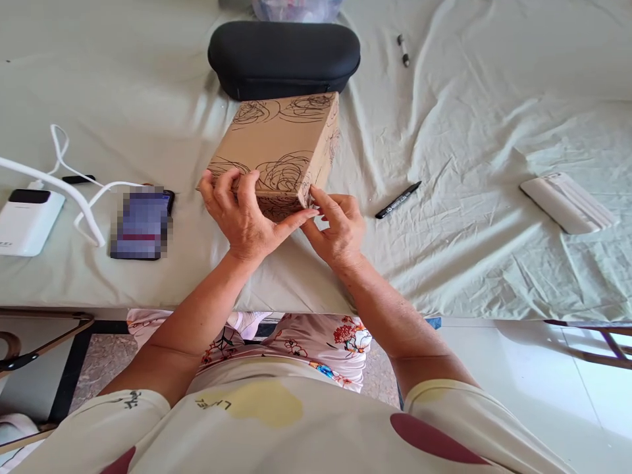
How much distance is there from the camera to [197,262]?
30.9 centimetres

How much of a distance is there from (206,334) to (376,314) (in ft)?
0.777

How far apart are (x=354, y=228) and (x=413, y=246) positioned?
6.96 inches

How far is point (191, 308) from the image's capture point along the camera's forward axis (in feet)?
0.812

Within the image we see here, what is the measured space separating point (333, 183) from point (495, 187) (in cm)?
31.0

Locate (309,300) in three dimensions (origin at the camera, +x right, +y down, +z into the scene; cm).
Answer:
(-1.3, 13.3, 33.6)

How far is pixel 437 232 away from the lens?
0.423 meters

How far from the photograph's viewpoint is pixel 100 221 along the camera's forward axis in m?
0.275

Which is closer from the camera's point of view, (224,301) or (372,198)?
(224,301)

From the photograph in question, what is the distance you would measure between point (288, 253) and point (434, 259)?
0.246 meters

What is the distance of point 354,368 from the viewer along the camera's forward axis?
399 mm

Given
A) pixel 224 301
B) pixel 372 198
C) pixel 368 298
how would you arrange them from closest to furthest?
pixel 224 301
pixel 368 298
pixel 372 198

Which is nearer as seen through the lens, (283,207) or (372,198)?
(283,207)

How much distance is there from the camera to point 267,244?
0.261 metres

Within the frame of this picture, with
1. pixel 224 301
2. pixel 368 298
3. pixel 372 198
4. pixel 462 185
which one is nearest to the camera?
pixel 224 301

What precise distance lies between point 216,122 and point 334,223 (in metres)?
0.403

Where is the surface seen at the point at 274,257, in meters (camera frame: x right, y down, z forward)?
(-0.071, 0.045, 0.340)

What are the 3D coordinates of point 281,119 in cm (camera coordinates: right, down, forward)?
(-4.7, -20.7, 27.4)

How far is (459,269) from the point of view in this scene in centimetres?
40.9

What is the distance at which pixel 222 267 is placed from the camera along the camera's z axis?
0.887 feet

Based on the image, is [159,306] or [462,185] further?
[462,185]

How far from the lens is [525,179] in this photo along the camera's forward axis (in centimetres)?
50.3

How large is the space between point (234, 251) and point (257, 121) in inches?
9.53
